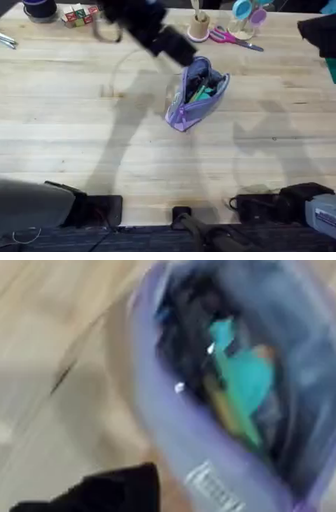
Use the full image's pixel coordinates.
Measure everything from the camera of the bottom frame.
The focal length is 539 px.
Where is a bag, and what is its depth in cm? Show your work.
Location: (282, 346)
Edge pixels: (180, 260), (320, 504)
Apparent size = sqrt((320 - 180)^2 + (504 - 260)^2) = 281 px
Physical size: about 18.5 cm
Depth = focal length * physical size / apparent size = 539 * 18.5 / 281 = 35.5 cm
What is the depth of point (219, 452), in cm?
33.8
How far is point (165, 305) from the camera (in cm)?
37.3
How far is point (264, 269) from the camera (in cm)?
34.9
